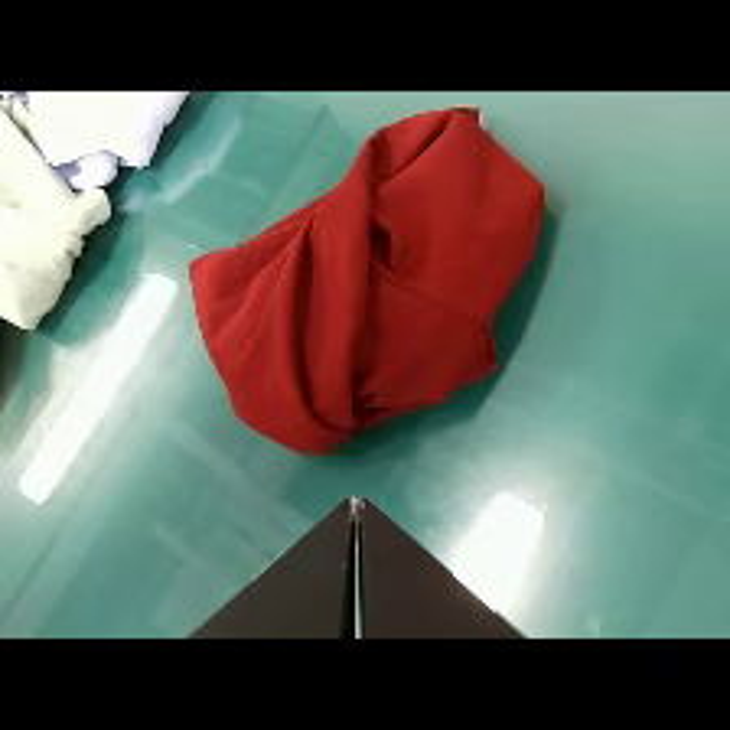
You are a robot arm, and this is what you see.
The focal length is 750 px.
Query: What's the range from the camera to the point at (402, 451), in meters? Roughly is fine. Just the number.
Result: 0.50
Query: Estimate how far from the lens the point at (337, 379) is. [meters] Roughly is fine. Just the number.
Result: 0.43
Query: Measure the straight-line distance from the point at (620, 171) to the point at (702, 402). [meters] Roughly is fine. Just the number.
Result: 0.17
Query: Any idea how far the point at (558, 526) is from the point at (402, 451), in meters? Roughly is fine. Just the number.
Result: 0.11
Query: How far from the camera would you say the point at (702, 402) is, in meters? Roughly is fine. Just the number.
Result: 0.42
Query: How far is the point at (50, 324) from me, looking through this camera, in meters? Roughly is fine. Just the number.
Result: 0.72
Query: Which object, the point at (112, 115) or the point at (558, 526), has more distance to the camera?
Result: point at (112, 115)
